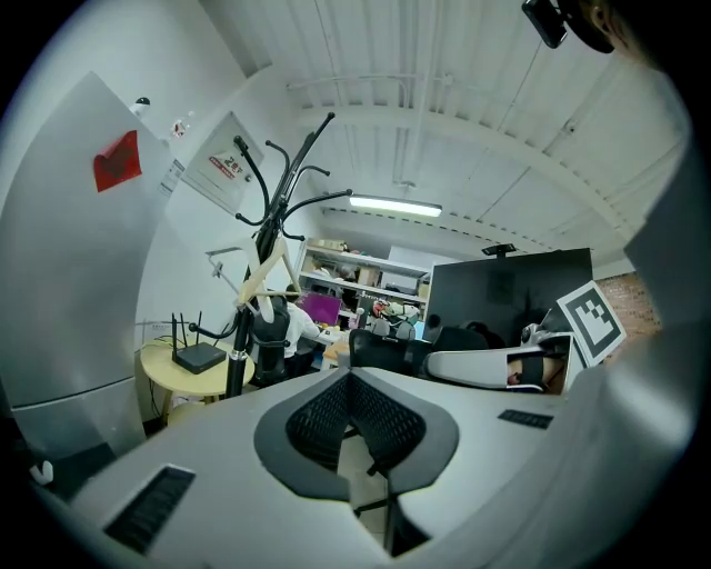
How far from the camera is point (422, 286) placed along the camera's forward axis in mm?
2334

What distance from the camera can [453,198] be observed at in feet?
6.97

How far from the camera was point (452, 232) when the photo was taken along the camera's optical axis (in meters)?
2.97

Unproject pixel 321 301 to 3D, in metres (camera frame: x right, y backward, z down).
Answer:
(-0.401, -2.193, 0.287)

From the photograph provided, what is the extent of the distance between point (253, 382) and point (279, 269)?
4.572 ft

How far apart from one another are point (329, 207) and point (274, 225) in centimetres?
314.3

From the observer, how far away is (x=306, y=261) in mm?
2617

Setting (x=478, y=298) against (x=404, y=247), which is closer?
(x=478, y=298)

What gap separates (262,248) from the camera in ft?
1.40

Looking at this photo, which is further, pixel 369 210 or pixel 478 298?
pixel 369 210

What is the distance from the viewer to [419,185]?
6.883 ft

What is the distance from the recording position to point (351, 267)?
324.2 centimetres

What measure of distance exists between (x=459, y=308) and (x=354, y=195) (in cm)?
178.5

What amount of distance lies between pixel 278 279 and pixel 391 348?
5.690 ft

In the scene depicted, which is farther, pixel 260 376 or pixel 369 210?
pixel 369 210

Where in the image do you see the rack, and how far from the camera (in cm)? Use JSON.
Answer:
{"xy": [268, 223], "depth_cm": 42.5}

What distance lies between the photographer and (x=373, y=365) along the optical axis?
3.595 feet

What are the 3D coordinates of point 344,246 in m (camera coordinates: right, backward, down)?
(-0.109, -2.621, -0.540)
